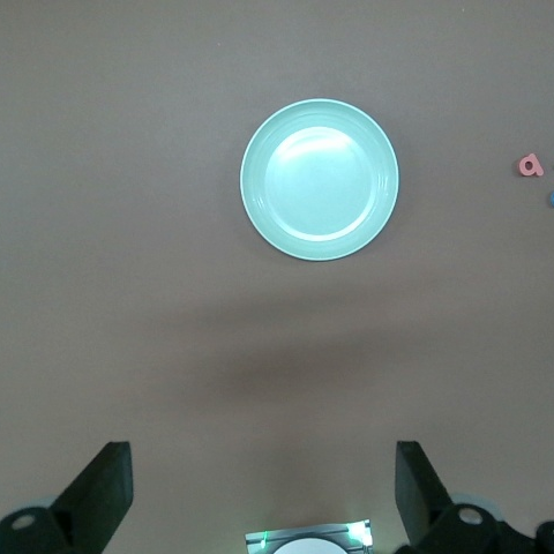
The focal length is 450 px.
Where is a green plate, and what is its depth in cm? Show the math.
Location: (319, 167)
Endpoints: (263, 236), (375, 123)
Span in pixels = √((375 − 263)² + (236 − 123)²) = 159 px
True span ≈ 19.7 cm
Depth = focal length × true span / span in pixels = 450 × 19.7 / 159 = 55.8 cm
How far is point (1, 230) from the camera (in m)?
0.589
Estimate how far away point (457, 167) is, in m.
0.582
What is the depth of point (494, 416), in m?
0.656
